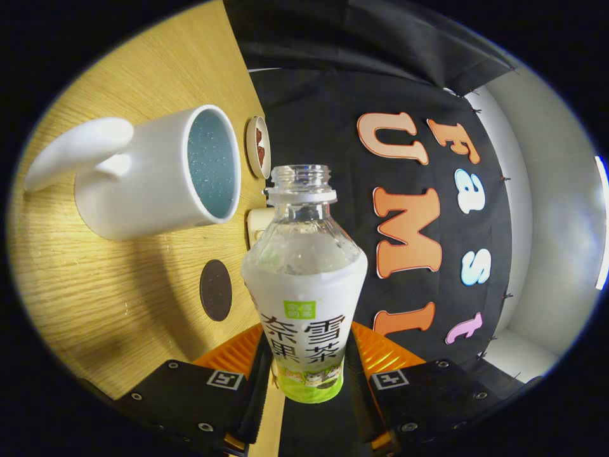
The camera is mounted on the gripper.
Input: is the uncapped bottle located at [304, 279] more distant from the lens than point [384, 127]
(Y/N)
Output: N.
Input: How far does point [387, 152] lie from the point of view of this shot, in meters?
Output: 0.736 metres.
Input: For this image, determine the depth of point [296, 390]. (in meters)
Output: 0.111 metres.
Input: Depth comparison between point [254, 339] and point [460, 128]: which is farther?
Output: Point [460, 128].
Input: Is point [285, 369] nearer than 0.08 metres to the camera or not? (Y/N)
Output: N.
Input: Point [324, 343] — depth, in meters?
Output: 0.090 metres.
